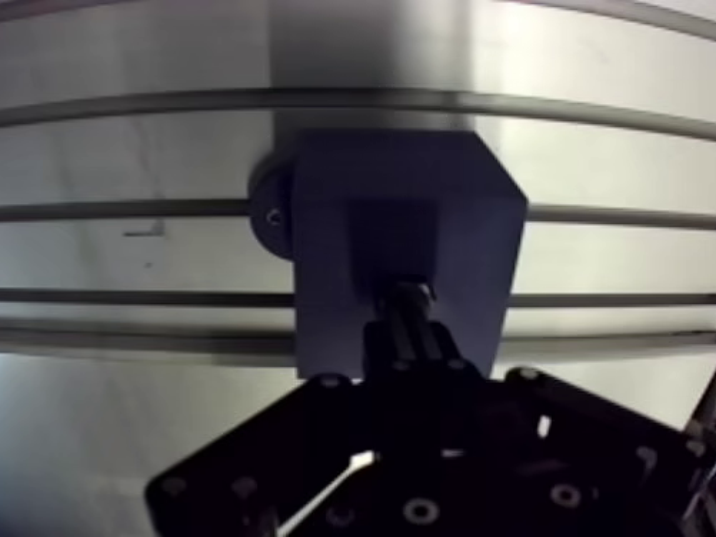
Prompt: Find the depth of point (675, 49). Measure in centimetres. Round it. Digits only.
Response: 21

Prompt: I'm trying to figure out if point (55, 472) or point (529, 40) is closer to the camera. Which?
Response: point (529, 40)

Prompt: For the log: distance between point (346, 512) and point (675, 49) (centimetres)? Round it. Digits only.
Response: 24

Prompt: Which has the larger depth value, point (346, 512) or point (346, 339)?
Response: point (346, 339)

